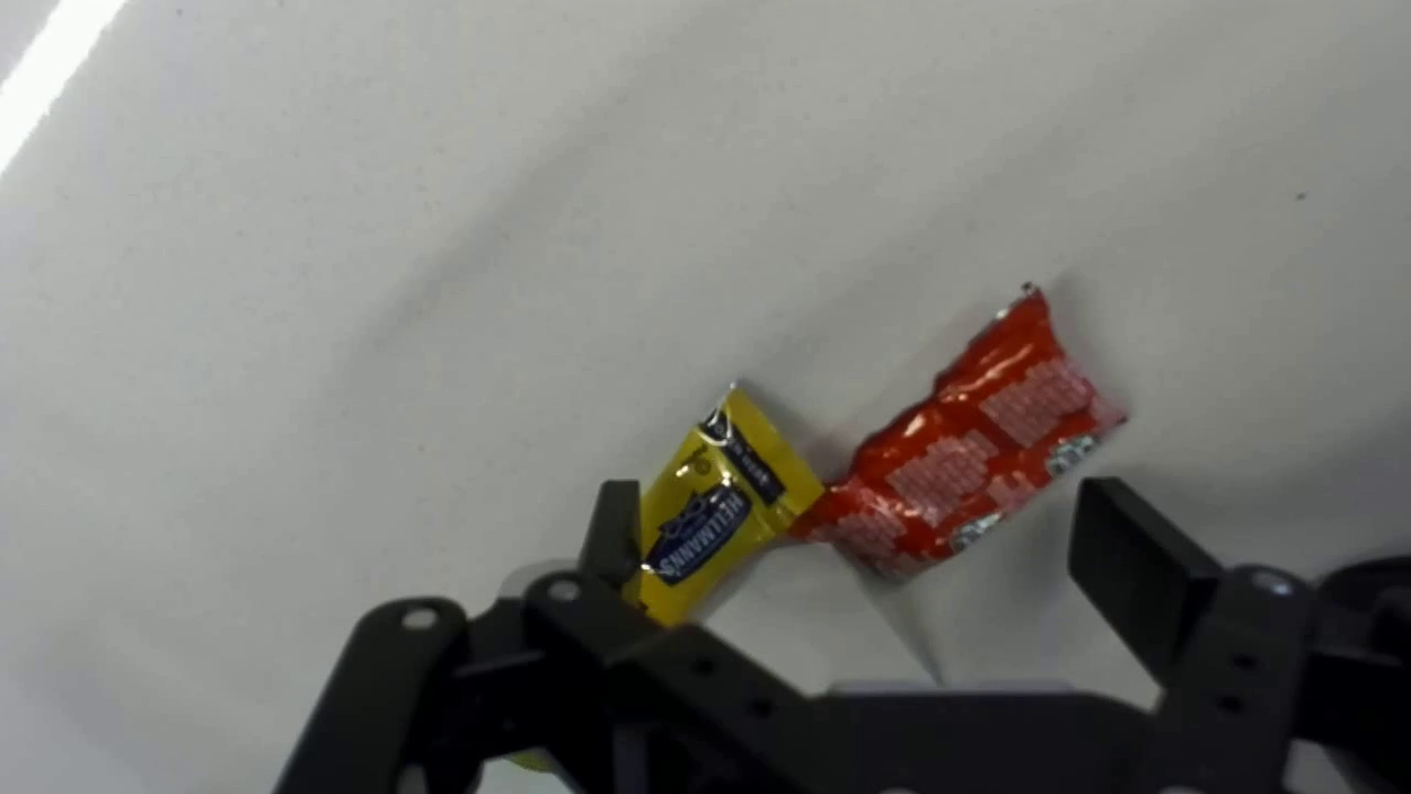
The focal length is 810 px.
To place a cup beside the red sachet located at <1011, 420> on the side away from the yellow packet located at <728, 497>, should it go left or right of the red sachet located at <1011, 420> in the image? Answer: right
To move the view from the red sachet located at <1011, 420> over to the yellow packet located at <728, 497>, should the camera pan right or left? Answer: left
